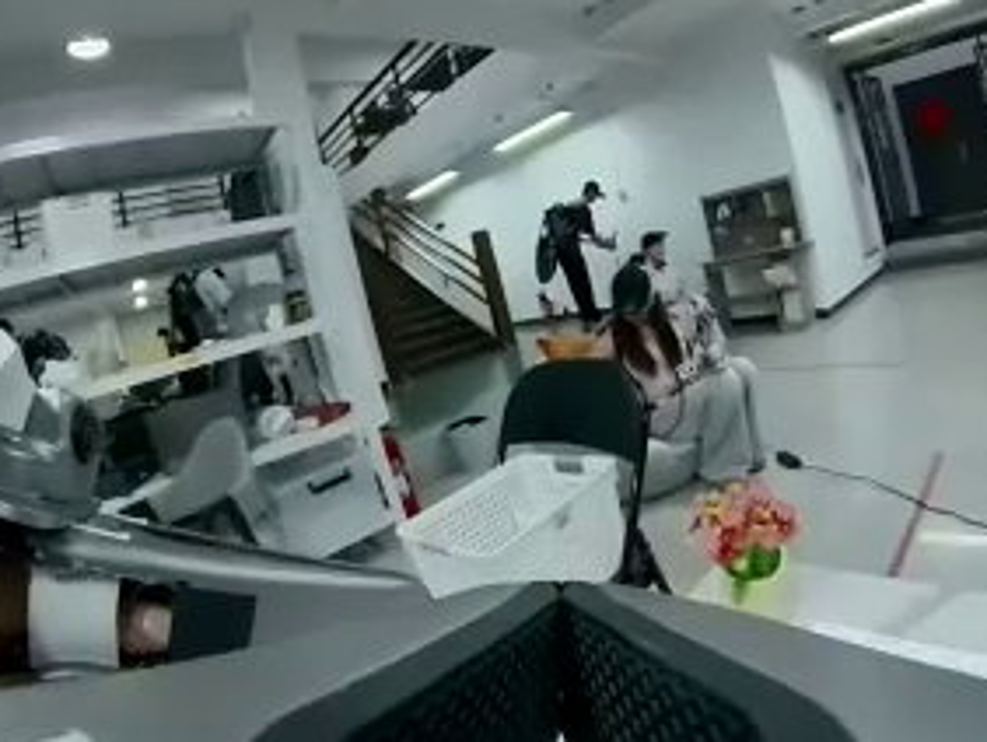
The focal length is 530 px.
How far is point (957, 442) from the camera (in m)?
1.716
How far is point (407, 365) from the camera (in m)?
4.808
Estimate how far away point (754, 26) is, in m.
4.113
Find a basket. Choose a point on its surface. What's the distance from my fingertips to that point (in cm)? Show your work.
Where the fingertips would meet: at (532, 568), depth ≈ 10.7 cm
Basket: at (474, 530), depth ≈ 97.9 cm
Forward = object depth - fingertip depth = 97.9 - 10.7 = 87.2 cm
Right of the fingertips ≈ -17.0 cm
Down from the fingertips ≈ 35.6 cm
Straight-line distance = √(forward² + right² + down²) = √(87.2² + (-17.0)² + 35.6²) = 95.7 cm
